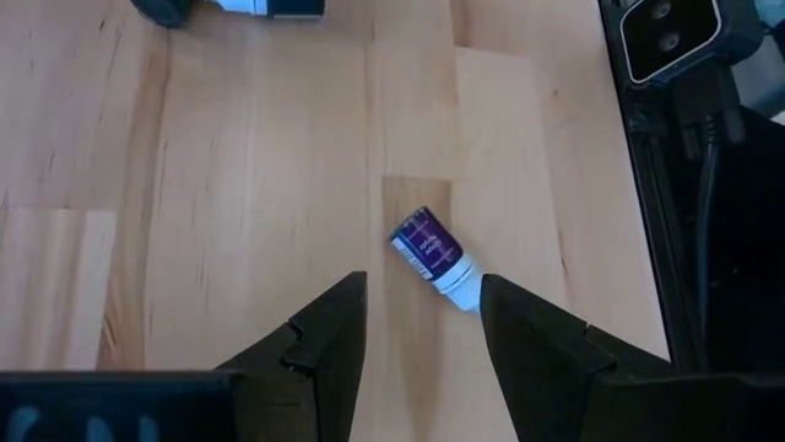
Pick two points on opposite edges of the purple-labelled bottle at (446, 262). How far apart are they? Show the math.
Actual size: about 1.7 cm
Edge pixels: (428, 280), (461, 249)
Apparent size = sqrt((461 - 428)^2 + (280 - 249)^2) = 45 px
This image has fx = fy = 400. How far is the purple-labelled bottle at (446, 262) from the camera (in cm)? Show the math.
Distance = focal length * actual size / apparent size = 400 * 1.7 / 45 = 15.1 cm
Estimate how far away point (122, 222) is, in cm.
13.4
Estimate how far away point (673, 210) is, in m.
0.193
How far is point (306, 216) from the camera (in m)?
0.151
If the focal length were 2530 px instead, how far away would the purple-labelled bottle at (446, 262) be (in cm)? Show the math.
Distance = focal length * actual size / apparent size = 2530 * 1.7 / 45 = 95.6 cm
